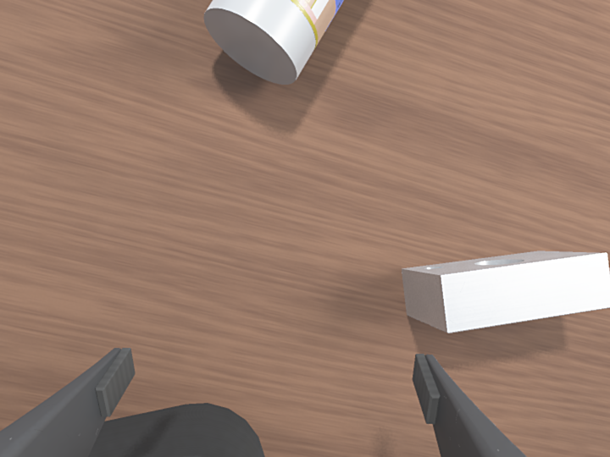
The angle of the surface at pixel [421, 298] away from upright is 0°.
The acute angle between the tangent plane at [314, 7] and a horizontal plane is 44°.
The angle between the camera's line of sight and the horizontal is 81°.
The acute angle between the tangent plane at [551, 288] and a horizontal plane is 0°.
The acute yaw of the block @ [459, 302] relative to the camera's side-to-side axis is 6°.
